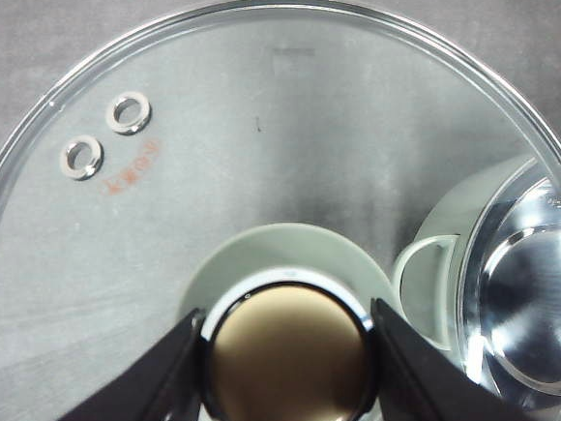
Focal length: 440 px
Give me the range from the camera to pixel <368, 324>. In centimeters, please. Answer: 9.7
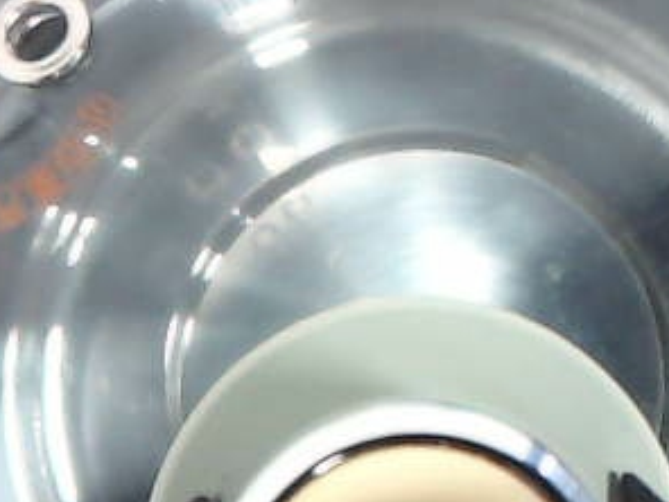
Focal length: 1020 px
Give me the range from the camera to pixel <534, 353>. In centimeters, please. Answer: 12.2
